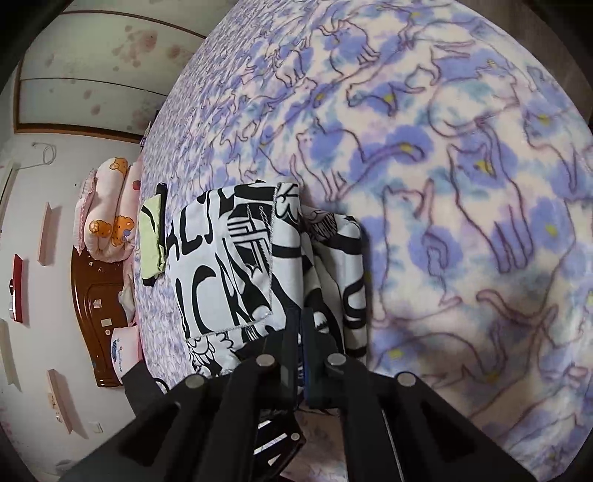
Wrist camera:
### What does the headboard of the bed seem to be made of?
Brown polished wood

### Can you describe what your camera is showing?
A sideways wrist-camera view shows a dark gripper over a bed with a purple and white cat-patterned cover, where a black-and-white printed garment lies near a light-green folded item.

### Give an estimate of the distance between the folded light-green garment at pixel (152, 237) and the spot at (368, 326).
around 734 mm

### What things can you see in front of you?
I can see a bed with a cat-patterned cover, a black-and-white printed garment, a light-green folded cloth item, pillows or bedding, a wooden headboard and wall shelves.

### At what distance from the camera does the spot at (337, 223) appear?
around 211 mm

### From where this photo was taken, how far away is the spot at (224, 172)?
around 369 mm

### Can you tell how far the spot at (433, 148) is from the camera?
around 153 mm

